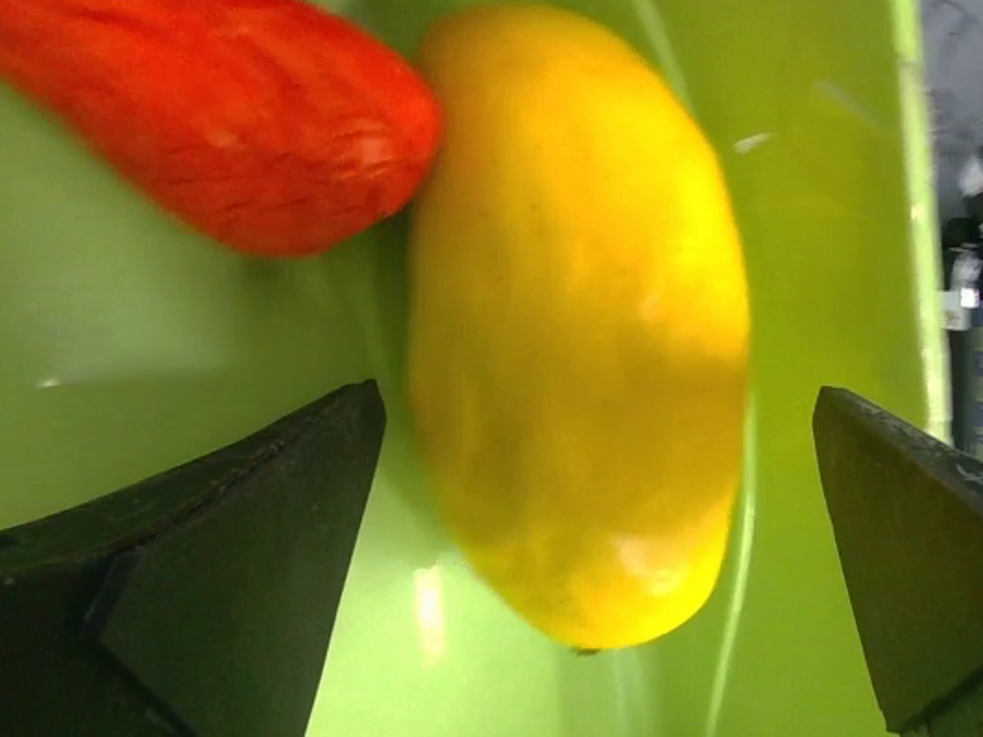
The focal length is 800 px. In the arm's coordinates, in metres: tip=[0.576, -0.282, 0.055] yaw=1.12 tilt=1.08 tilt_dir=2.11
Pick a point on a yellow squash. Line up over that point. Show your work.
Yellow squash: at (579, 313)
Spot straight below the gripper: (590, 401)
Offset right in the picture: about -0.019 m
Offset up in the picture: about 0.019 m
Picture right, in the arm's axes = (cos(yaw), sin(yaw)) = (cos(1.12), sin(1.12)) = (0.436, 0.900)
Picture up, in the arm's axes = (-sin(yaw), cos(yaw)) = (-0.900, 0.436)
Move = offset right * picture right + offset up * picture up = -0.019 * (0.436, 0.900) + 0.019 * (-0.900, 0.436) = (-0.025, -0.009) m
Target = tip + move = (0.576, -0.282) + (-0.025, -0.009) = (0.551, -0.291) m
Distance to move = sqrt((-0.025)^2 + (-0.009)^2) = 0.027 m
Already lined up (within 0.02 m)? 0.027 >= 0.02, so no
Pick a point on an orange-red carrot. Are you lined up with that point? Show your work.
Orange-red carrot: at (254, 109)
Spot straight below the gripper: (590, 401)
Offset right in the picture: about -0.062 m
Offset up in the picture: about 0.046 m
Picture right, in the arm's axes = (cos(yaw), sin(yaw)) = (cos(1.12), sin(1.12)) = (0.436, 0.900)
Picture up, in the arm's axes = (-sin(yaw), cos(yaw)) = (-0.900, 0.436)
Move = offset right * picture right + offset up * picture up = -0.062 * (0.436, 0.900) + 0.046 * (-0.900, 0.436) = (-0.068, -0.036) m
Target = tip + move = (0.576, -0.282) + (-0.068, -0.036) = (0.508, -0.318) m
Distance to move = sqrt((-0.068)^2 + (-0.036)^2) = 0.077 m
Lined up (within 0.02 m)? 0.077 >= 0.02, so no
